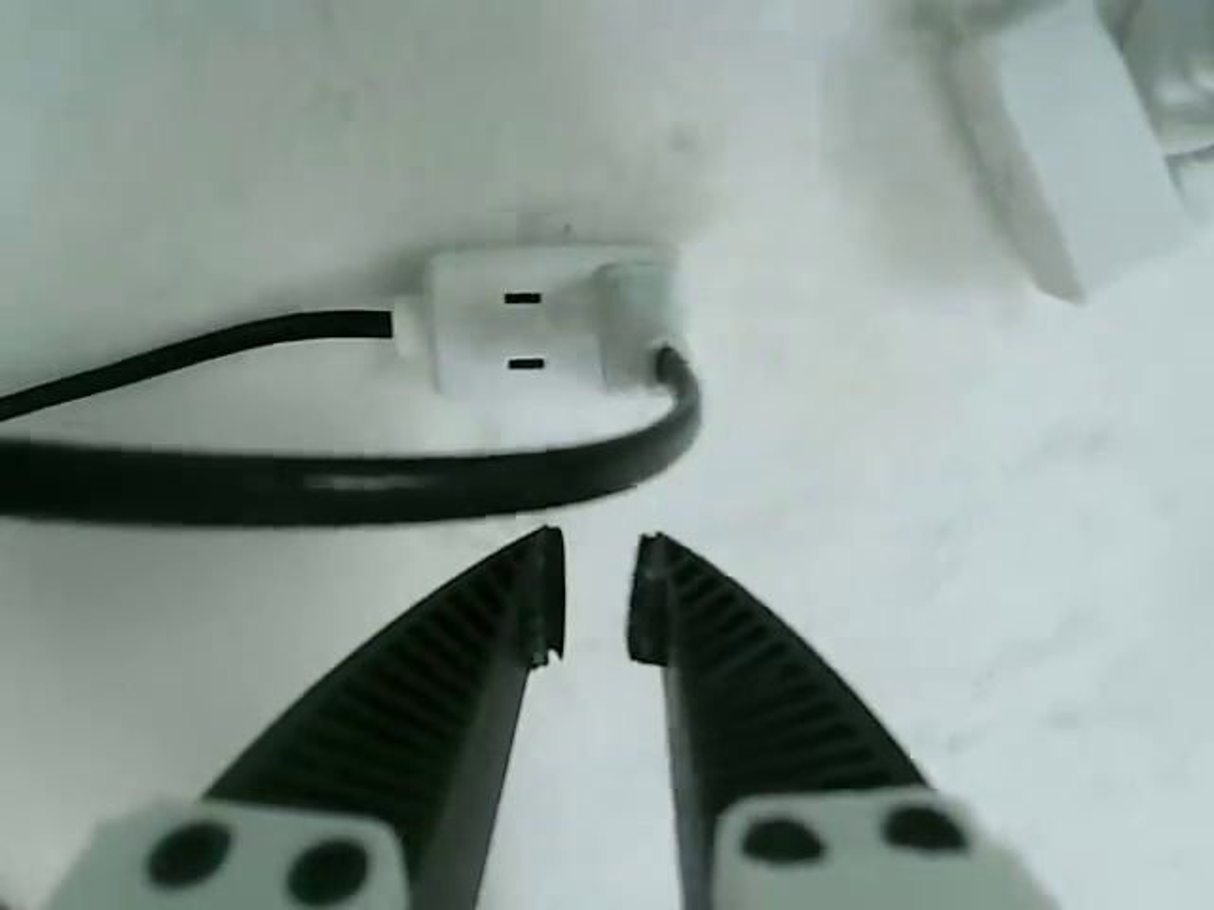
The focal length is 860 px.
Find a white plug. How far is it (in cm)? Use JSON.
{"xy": [520, 321], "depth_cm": 17.1}
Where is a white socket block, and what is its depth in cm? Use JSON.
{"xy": [1072, 162], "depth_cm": 14.7}
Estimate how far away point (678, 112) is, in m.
0.17
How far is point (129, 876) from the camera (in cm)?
7.0
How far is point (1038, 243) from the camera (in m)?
0.16
